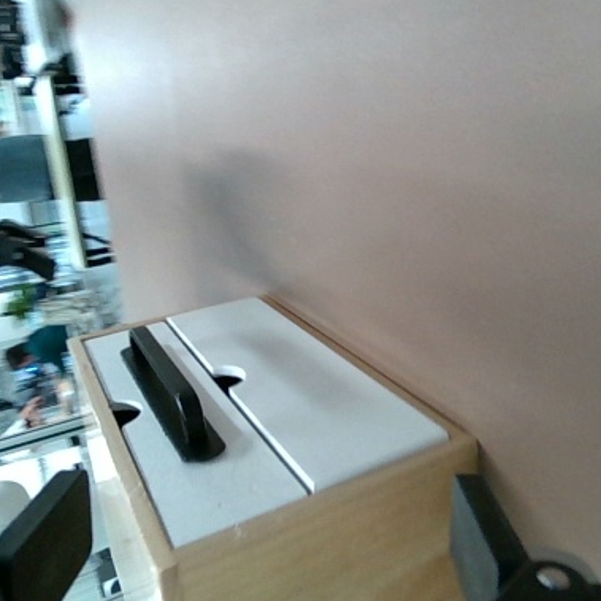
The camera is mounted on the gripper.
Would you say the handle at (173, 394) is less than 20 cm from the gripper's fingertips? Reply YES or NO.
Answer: NO
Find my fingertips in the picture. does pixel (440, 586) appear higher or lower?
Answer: lower
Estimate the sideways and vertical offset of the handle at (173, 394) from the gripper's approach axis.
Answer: 8.1 cm left, 5.2 cm down
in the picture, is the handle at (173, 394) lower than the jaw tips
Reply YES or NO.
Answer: NO
